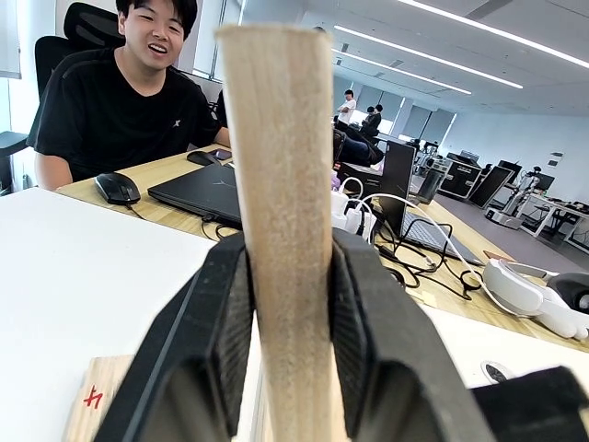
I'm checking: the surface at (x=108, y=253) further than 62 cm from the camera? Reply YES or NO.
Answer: NO.
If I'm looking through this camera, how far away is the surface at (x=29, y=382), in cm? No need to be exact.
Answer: Around 20 cm.
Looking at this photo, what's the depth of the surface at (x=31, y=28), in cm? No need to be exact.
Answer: Around 106 cm.
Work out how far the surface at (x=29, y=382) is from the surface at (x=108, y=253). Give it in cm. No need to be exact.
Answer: Around 18 cm.
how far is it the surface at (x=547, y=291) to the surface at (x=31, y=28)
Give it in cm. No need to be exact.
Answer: Around 188 cm.
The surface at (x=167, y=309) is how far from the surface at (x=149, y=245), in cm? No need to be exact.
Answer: Around 39 cm.
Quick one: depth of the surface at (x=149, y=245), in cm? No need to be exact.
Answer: Around 40 cm.
